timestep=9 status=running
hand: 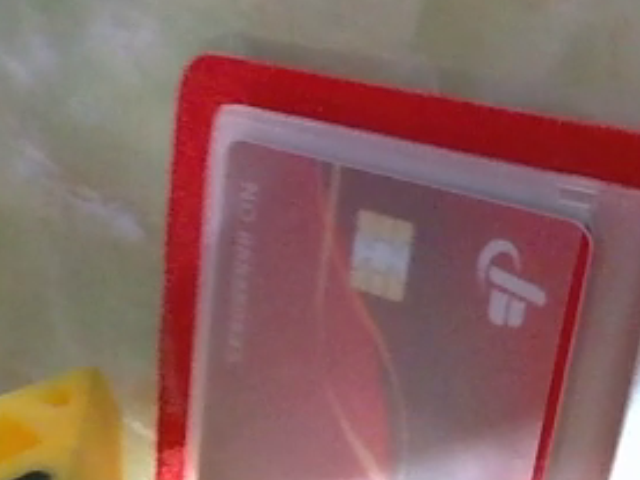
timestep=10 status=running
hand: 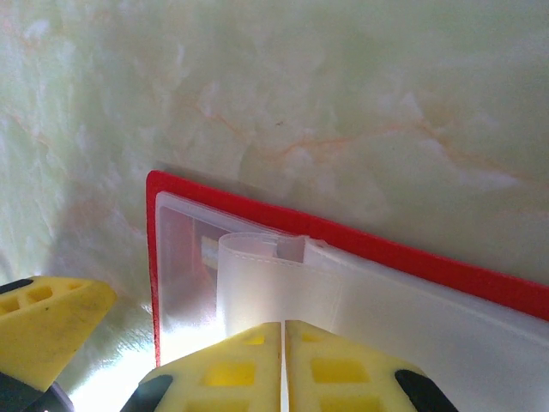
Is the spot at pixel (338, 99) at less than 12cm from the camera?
yes
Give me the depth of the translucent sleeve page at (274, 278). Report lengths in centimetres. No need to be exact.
The depth is 11cm.
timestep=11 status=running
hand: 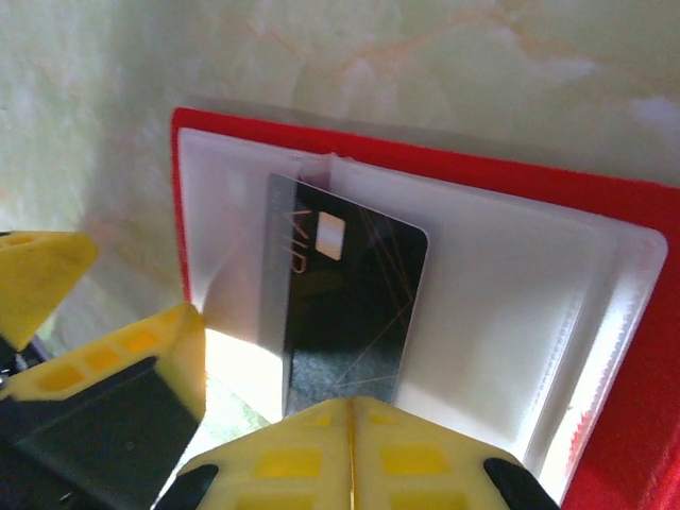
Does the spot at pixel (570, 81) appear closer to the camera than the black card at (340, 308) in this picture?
yes
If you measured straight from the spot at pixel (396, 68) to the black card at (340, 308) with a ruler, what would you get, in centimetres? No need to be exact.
6cm
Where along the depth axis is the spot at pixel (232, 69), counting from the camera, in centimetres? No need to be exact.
Around 13cm.
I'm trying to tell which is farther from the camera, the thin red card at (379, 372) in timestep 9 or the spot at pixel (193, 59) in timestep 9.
The spot at pixel (193, 59) in timestep 9, it's more distant.
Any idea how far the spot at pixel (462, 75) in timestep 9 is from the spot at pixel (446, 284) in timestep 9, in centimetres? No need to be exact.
I'd say 3cm.
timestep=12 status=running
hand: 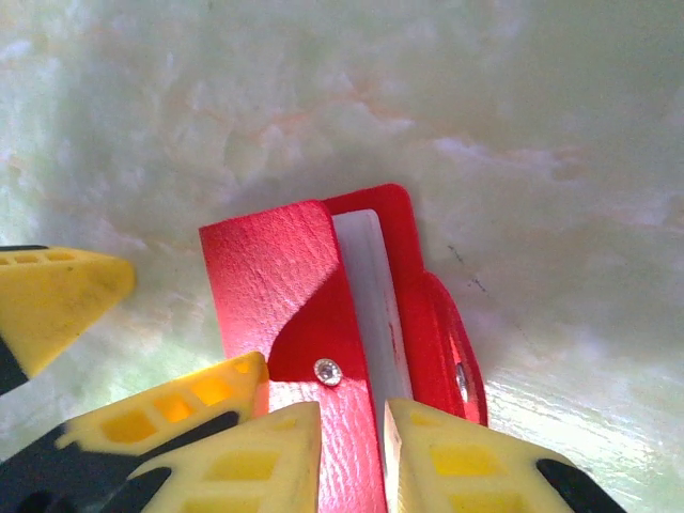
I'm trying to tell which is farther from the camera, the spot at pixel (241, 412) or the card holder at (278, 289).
It would be the card holder at (278, 289).
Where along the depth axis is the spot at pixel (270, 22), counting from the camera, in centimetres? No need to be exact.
Close to 15cm.
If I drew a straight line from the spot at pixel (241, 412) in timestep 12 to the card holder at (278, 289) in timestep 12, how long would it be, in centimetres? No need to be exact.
The distance is about 4cm.
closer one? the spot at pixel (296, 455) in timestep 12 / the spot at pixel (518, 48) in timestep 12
The spot at pixel (296, 455) in timestep 12, it seems.
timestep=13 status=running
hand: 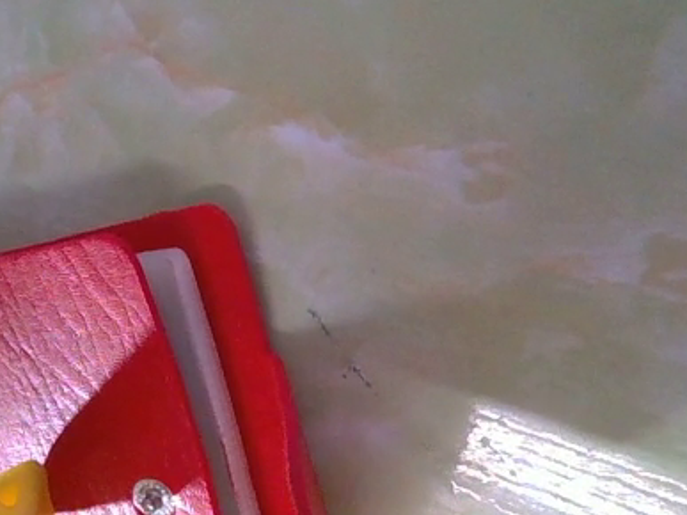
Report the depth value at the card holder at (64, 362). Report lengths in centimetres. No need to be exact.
13cm from the camera.
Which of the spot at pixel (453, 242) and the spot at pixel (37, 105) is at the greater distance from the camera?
Probably the spot at pixel (37, 105).
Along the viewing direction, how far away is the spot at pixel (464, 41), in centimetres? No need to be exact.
The spot at pixel (464, 41) sits about 11cm away.
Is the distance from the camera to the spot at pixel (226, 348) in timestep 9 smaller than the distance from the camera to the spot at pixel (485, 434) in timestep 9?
no
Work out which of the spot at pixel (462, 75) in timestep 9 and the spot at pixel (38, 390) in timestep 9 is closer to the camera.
Closer: the spot at pixel (462, 75) in timestep 9
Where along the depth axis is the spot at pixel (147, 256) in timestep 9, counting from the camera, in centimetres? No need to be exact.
Roughly 16cm.
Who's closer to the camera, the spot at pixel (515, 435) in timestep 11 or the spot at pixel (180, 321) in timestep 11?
Closer: the spot at pixel (515, 435) in timestep 11
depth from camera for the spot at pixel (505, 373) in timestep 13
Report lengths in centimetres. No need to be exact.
Somewhere near 11cm.
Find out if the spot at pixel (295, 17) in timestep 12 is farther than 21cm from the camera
no
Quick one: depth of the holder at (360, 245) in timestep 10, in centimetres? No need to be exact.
Around 9cm.
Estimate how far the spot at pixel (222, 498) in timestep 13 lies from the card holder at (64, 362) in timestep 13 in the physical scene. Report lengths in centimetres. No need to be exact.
Approximately 4cm.
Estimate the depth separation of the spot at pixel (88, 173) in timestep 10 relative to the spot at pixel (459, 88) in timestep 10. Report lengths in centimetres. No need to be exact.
Around 10cm deeper.
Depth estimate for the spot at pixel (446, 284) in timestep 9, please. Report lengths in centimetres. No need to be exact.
Depth: 11cm.
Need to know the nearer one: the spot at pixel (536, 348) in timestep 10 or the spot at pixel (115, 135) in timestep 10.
Closer: the spot at pixel (536, 348) in timestep 10
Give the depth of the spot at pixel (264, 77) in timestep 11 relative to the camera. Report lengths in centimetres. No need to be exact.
Roughly 13cm.
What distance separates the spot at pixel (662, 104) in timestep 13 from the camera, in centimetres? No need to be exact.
I'd estimate 10cm.
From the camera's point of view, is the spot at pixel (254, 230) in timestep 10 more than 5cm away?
yes
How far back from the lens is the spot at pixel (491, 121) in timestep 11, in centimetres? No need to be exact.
That's 9cm.
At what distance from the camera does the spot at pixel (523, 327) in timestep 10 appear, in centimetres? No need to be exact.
Maybe 7cm.
